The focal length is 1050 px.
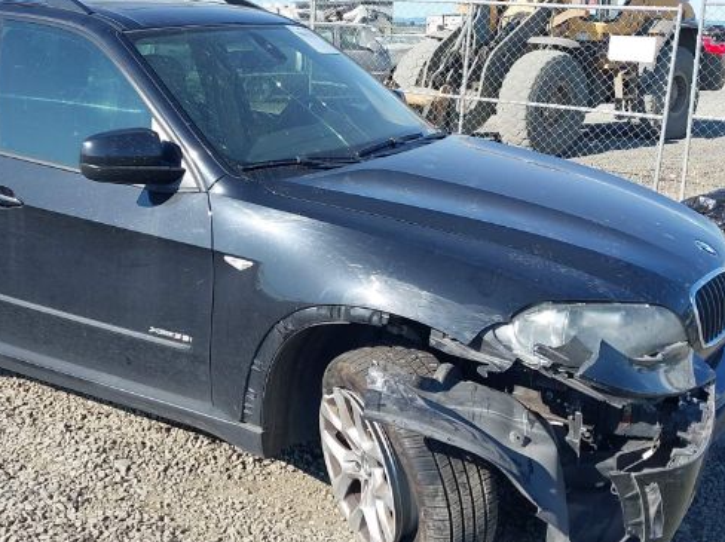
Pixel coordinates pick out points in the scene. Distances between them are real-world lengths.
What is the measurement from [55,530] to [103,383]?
589 millimetres

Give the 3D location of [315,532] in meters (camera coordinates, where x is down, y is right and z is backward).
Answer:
(0.94, -0.17, -3.78)

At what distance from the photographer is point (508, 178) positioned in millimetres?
4117

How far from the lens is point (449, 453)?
10.9 ft

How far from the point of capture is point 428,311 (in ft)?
10.7

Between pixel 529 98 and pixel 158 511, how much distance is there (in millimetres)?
9880

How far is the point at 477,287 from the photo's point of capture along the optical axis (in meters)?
3.24

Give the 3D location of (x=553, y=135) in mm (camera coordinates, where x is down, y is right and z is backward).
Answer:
(-1786, 2502, -14061)

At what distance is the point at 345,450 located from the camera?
3.61m

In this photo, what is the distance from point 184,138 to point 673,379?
72.2 inches

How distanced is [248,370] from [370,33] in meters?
15.7

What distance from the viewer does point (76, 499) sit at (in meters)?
3.89

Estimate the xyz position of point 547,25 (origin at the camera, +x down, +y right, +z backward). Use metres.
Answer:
(-3.29, 2.47, -14.26)

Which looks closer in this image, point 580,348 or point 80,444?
point 580,348

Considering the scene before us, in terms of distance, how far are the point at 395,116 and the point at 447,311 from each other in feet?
5.74

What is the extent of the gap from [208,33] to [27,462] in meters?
1.92

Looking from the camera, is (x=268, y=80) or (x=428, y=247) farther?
(x=268, y=80)

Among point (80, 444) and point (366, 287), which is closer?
point (366, 287)

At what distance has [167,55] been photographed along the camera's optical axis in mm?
4039

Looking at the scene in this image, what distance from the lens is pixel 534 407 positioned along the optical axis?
3.34m

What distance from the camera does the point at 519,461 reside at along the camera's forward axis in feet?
10.2
